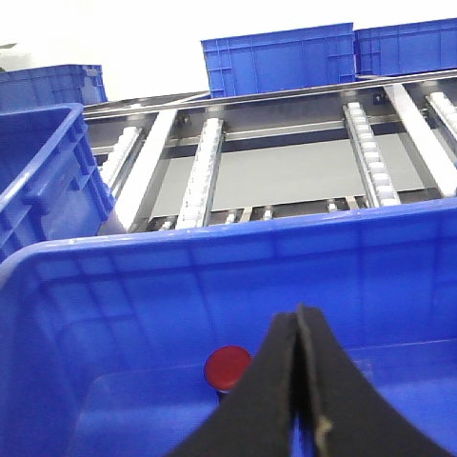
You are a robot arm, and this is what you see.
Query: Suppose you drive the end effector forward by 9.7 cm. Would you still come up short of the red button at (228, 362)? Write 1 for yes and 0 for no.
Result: 1
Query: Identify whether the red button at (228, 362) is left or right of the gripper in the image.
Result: left
